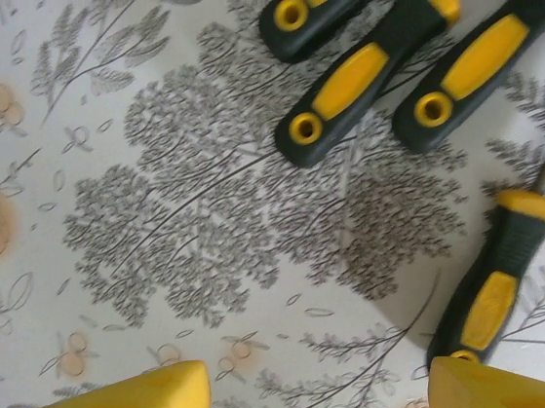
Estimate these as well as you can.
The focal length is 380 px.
If the handle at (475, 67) and the black-and-yellow-handled file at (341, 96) swapped places, would the handle end up farther left in the picture?
(1) yes (2) no
1
Once the picture is given a quarter turn to the right, is the black-and-yellow-handled file positioned higher or lower than the handle?
(1) lower (2) higher
2
